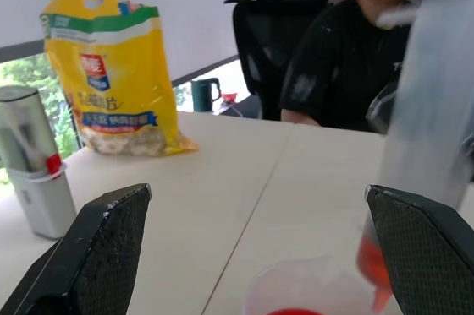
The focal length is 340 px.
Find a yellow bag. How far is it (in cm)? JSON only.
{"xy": [106, 56], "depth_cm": 50.4}
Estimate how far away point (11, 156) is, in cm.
38.3
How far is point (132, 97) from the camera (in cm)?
54.4
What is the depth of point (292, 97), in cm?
92.4
